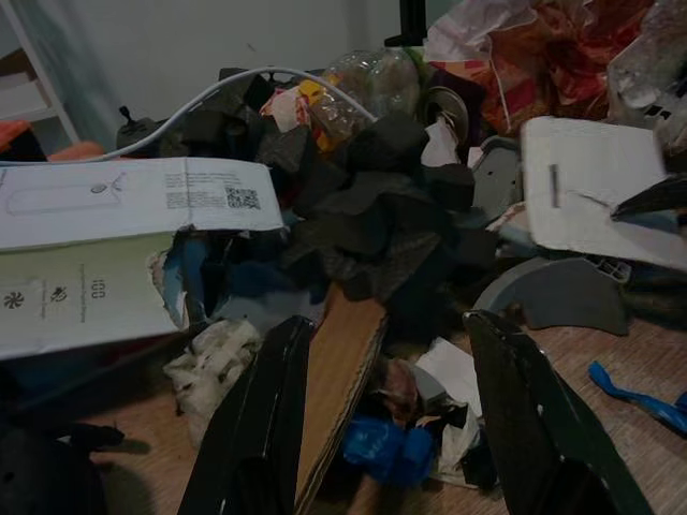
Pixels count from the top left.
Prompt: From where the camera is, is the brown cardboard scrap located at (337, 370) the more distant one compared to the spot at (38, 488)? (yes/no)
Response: Yes.

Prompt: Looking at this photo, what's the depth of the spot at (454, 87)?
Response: 39 centimetres.

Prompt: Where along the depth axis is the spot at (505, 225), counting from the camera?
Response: 24 centimetres.

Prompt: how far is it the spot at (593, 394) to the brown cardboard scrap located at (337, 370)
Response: 12 centimetres.

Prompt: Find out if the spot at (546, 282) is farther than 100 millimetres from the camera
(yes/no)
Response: Yes.

